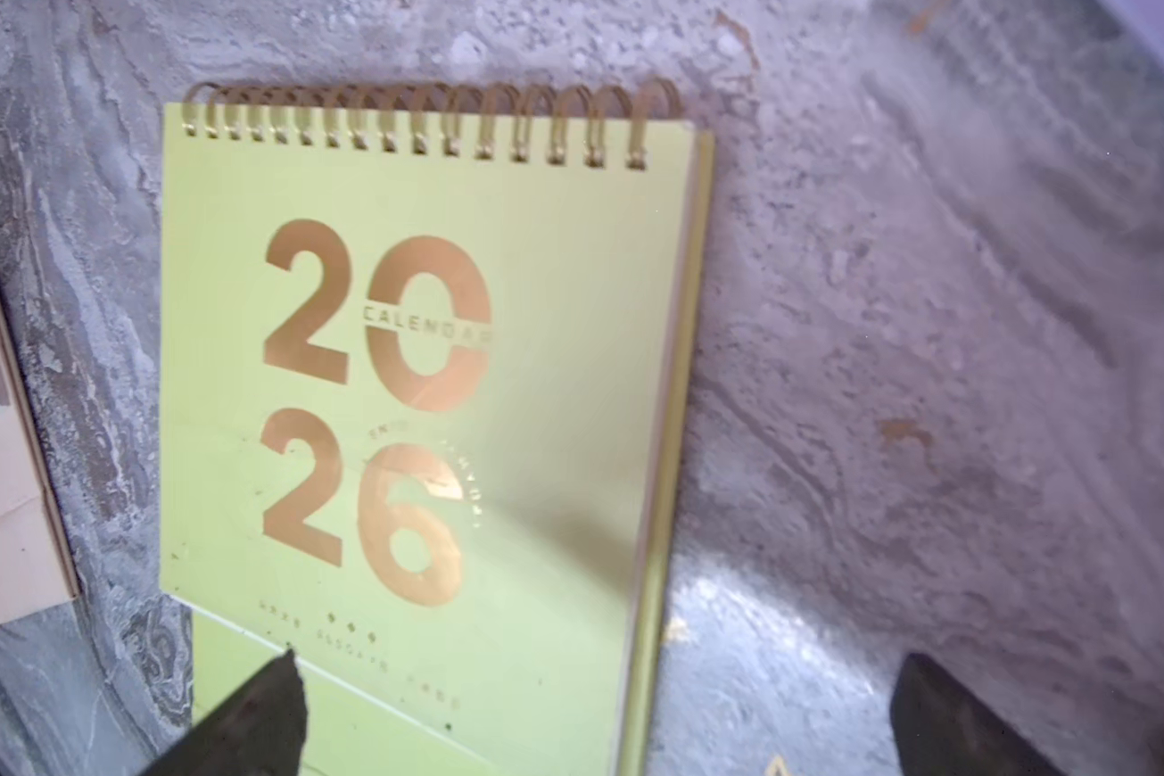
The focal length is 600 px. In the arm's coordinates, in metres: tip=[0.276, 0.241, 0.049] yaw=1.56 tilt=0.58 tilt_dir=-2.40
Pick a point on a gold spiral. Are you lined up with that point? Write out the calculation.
Gold spiral: at (306, 116)
Where the gripper would land: (652, 609)
Error right in the picture ≈ -0.084 m
Error up in the picture ≈ 0.099 m
Picture right, in the arm's axes = (cos(yaw), sin(yaw)) = (cos(1.56), sin(1.56)) = (0.011, 1.000)
Picture up, in the arm's axes = (-sin(yaw), cos(yaw)) = (-1.000, 0.011)
Move = error right × picture right + error up × picture up = -0.084 × (0.011, 1.000) + 0.099 × (-1.000, 0.011) = (-0.100, -0.083) m
New position = tip + move = (0.276, 0.241) + (-0.100, -0.083) = (0.176, 0.158) m
Length of the move = √((-0.100)² + (-0.083)²) = 0.130 m
Lined up (within 0.02 m)? 0.130 ≥ 0.02, so no
